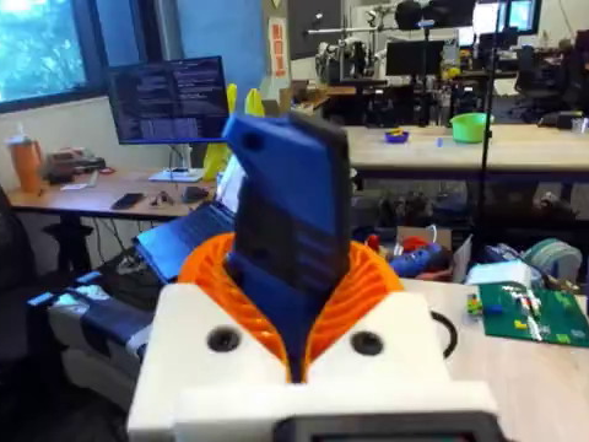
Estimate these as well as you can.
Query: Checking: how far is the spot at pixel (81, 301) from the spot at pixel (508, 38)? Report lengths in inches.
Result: About 339.4 in
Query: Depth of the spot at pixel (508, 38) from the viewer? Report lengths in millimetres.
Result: About 7570 mm
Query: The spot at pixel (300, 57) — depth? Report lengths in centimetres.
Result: About 617.4 cm
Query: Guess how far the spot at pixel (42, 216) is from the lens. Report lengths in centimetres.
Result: About 220.9 cm
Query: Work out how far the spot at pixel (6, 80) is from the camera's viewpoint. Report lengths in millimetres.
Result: About 2282 mm
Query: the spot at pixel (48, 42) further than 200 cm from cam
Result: Yep
